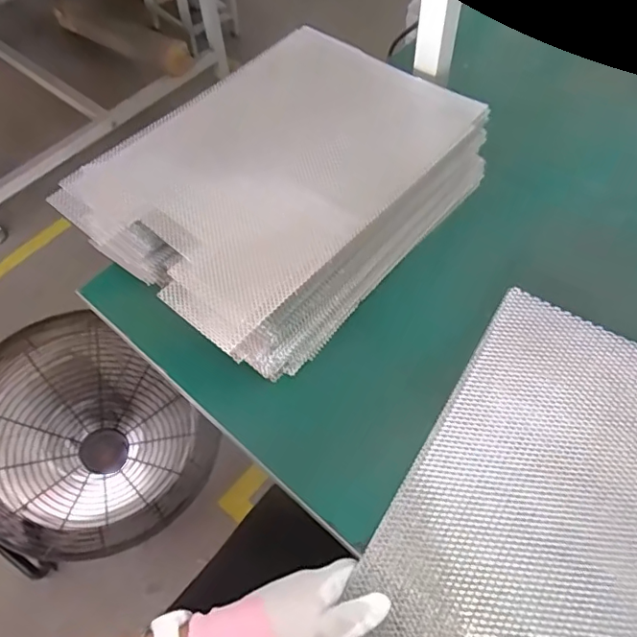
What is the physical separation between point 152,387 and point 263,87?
0.586 meters

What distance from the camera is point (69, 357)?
0.915 meters

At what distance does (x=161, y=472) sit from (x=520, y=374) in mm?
758

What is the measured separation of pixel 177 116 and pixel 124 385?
20.74 inches

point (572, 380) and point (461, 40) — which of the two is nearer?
point (572, 380)

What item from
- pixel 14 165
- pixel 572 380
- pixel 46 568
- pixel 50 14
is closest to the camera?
pixel 572 380

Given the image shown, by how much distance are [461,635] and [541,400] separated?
200mm

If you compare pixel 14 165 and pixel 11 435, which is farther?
pixel 14 165

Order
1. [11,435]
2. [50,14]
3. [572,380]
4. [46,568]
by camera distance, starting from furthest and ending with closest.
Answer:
[50,14]
[46,568]
[11,435]
[572,380]

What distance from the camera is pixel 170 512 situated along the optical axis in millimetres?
1063

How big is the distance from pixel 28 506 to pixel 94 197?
60.3 centimetres

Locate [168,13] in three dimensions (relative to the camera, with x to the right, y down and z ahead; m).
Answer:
(-0.535, -1.086, 1.961)

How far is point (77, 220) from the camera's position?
55.2 centimetres

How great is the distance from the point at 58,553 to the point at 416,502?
2.641ft

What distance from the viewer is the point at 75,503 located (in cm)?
93.7

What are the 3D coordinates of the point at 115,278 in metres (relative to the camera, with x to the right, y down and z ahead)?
(-0.220, -0.043, 0.597)

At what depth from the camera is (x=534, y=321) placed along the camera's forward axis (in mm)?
505

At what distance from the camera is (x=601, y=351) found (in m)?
0.492

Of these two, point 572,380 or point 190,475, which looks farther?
point 190,475

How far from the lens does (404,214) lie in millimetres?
532

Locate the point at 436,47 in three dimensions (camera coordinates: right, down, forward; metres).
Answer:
(0.123, -0.282, 0.572)

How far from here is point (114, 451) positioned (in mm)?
953

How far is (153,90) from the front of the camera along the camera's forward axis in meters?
1.701
